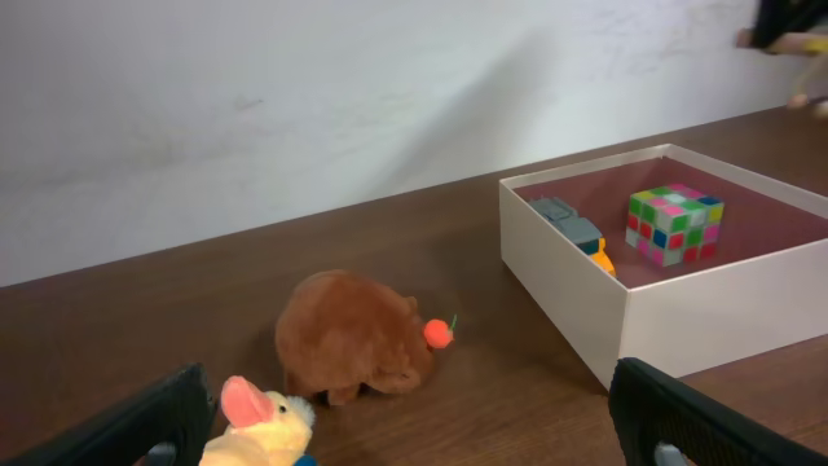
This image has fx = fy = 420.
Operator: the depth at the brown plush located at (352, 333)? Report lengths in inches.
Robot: 11.2 inches
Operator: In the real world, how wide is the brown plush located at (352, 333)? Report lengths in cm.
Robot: 11.3 centimeters
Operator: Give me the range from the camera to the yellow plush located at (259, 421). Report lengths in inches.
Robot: 9.7 inches
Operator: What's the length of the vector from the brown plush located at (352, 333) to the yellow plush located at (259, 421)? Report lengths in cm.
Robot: 7.6 centimeters
